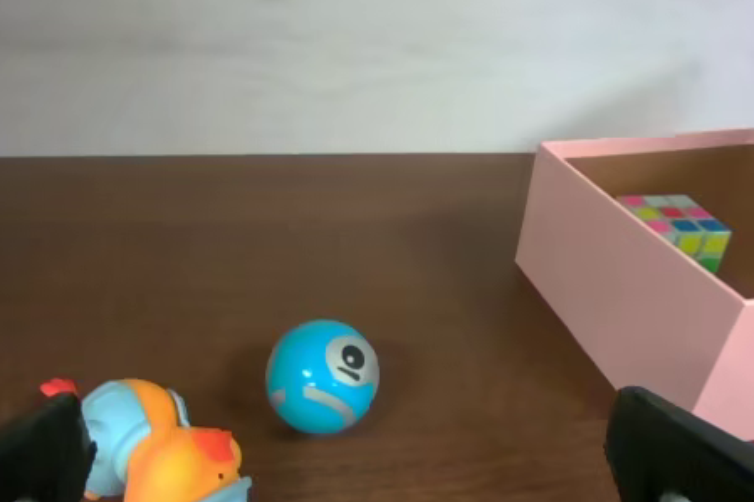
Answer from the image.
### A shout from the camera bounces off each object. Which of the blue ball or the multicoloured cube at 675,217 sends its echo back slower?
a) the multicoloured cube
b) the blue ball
a)

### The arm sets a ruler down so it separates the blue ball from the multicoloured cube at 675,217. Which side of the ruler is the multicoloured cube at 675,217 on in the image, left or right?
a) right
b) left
a)

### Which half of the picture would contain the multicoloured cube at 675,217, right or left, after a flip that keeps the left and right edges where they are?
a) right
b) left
a)

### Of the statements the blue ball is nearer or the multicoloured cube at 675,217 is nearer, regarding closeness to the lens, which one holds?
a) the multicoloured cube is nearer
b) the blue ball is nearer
b)

